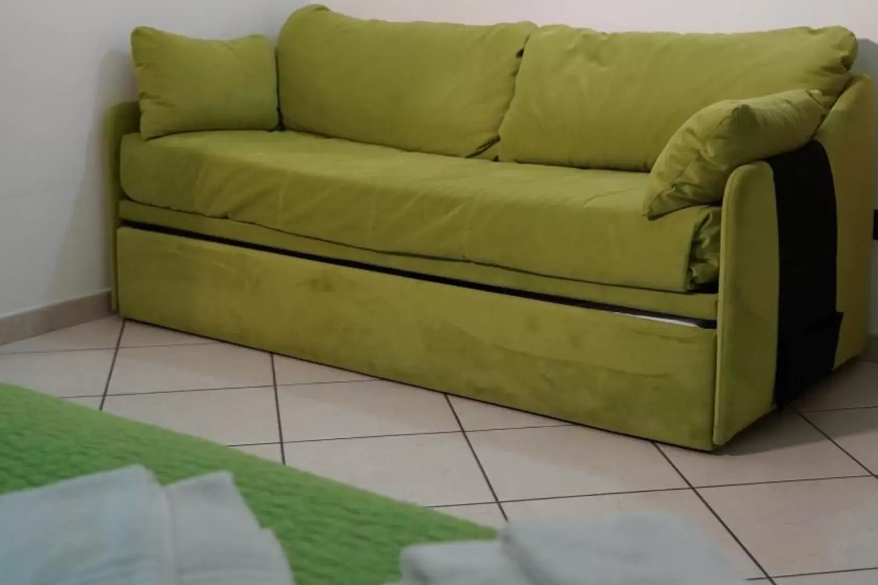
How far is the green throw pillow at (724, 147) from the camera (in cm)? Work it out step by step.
Opposite edges: (644, 212), (820, 92)
Physical span: about 45.1 cm
Span in pixels = sqrt((820 - 644)^2 + (212 - 92)^2) = 213 px
Focal length: about 1300 px
Distance = focal length * physical span / span in pixels = 1300 * 45.1 / 213 = 275.3 cm
